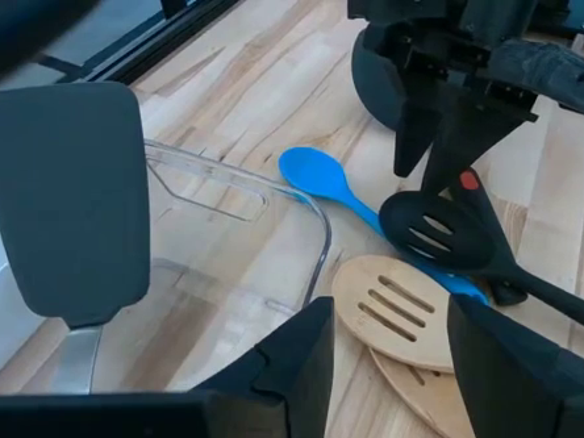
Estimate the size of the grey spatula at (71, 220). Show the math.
Real span ≈ 14.4 cm
Endpoints: (54, 86), (92, 371)
Span in the image = √((92 − 54)² + (371 − 86)²) = 288 px
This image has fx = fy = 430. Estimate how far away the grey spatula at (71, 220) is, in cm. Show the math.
Distance from the camera = focal length × real span ÷ span in the image = 430 × 14.4 ÷ 288 = 21.5 cm
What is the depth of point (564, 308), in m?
0.273
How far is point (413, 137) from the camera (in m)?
0.302
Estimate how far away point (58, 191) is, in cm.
21.4
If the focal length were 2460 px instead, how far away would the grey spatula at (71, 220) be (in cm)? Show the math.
Distance from the camera = focal length × real span ÷ span in the image = 2460 × 14.4 ÷ 288 = 123.0 cm
